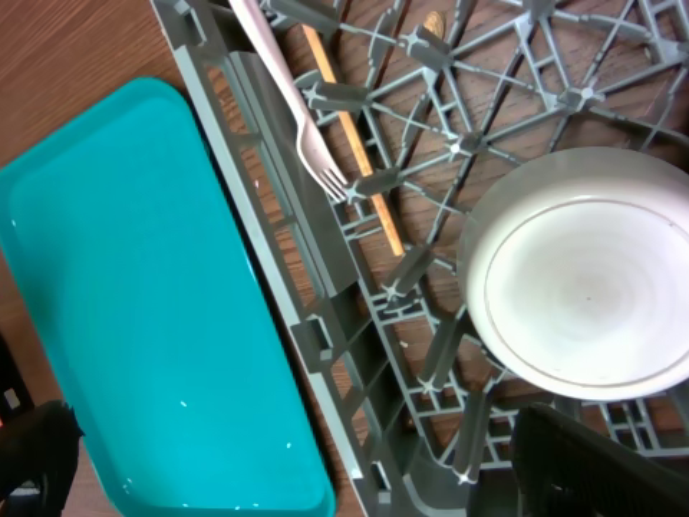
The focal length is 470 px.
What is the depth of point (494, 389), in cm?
30.5
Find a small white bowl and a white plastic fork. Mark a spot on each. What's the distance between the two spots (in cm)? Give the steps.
Small white bowl: at (593, 273), depth ~ 18.8 cm
White plastic fork: at (292, 99), depth ~ 29.2 cm
Difference across the image ~ 16.2 cm
Depth difference = 29.2 - 18.8 = 10.4 cm
Distance = sqrt(difference across the image**2 + depth difference**2) = sqrt(16.2**2 + 10.4**2) = 19.3 cm
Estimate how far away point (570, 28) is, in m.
0.241
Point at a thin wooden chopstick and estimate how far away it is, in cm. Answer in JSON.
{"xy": [361, 158], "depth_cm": 28.7}
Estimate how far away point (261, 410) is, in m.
0.411
